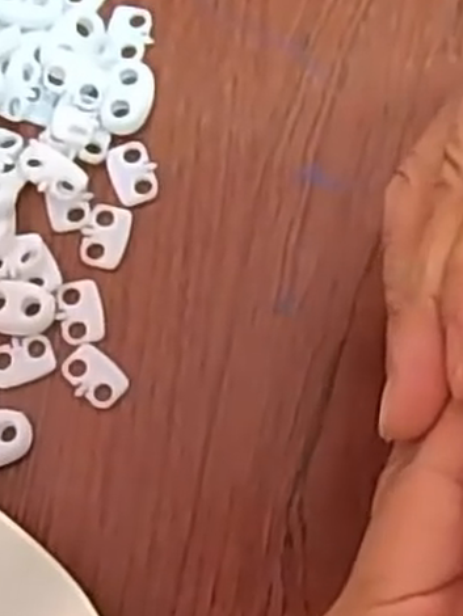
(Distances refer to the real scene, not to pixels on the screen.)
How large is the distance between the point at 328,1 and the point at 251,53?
28 mm

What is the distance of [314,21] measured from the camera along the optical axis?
30.1 centimetres

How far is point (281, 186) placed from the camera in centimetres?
28.6

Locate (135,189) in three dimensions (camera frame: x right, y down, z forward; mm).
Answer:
(-28, -34, 283)

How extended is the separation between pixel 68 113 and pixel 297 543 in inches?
5.48

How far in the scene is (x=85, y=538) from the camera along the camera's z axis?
255 millimetres

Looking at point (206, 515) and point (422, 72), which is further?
point (422, 72)

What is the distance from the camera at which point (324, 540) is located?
25.7 cm

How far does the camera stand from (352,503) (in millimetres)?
261

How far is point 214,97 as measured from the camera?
0.965ft

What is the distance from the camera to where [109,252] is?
27.8 centimetres

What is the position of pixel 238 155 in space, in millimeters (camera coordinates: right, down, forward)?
(1, -44, 289)

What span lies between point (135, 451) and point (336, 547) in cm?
6.1

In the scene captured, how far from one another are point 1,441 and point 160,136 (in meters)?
0.101

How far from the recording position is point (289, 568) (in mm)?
253

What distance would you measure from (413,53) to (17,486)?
0.563 feet

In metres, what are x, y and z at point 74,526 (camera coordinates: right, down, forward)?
(-0.043, 0.060, 0.256)

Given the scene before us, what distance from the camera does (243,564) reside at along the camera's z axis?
0.252 metres

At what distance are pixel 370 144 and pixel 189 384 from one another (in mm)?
88
